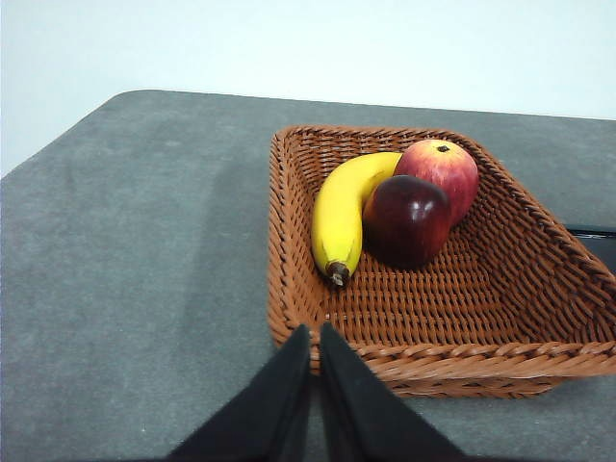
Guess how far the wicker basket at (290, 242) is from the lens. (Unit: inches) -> 9.9 inches
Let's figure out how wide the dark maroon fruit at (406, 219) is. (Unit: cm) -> 6.0 centimeters
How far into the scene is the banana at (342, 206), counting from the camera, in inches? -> 12.6 inches
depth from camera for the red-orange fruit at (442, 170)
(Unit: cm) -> 33.7 centimeters
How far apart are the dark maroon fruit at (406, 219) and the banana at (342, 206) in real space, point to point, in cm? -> 4.8 centimeters
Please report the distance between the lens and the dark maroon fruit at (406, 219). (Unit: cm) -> 30.1 centimeters
